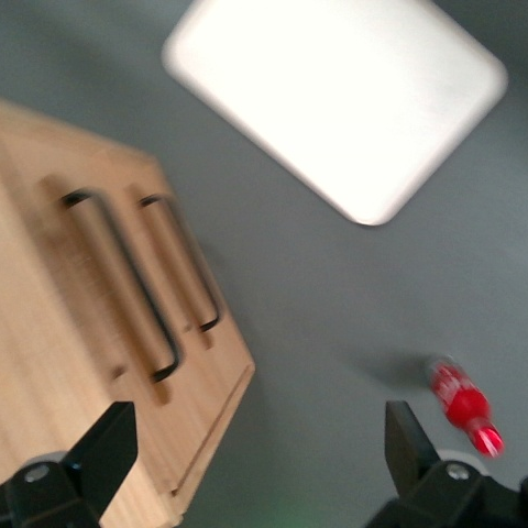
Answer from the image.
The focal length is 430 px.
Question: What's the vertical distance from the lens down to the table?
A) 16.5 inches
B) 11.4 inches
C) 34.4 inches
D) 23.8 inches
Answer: D

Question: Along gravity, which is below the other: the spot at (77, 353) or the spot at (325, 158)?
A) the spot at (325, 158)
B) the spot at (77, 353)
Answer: A

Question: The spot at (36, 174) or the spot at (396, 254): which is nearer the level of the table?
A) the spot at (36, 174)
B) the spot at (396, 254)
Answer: B

